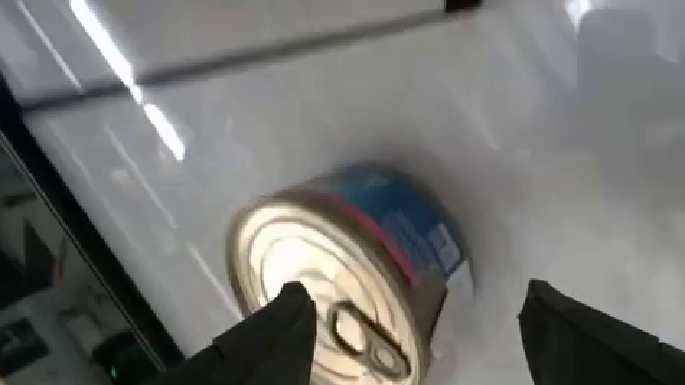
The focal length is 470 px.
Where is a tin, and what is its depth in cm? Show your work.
Location: (351, 235)
Edge pixels: (288, 189), (426, 367)
Apparent size = √((426 - 288)² + (367 - 189)²) = 225 px
True size ≈ 6.9 cm
Distance = focal length · true size / apparent size = 470 · 6.9 / 225 = 14.4 cm
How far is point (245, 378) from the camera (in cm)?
6.3
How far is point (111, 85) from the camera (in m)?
0.278
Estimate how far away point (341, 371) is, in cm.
16.3
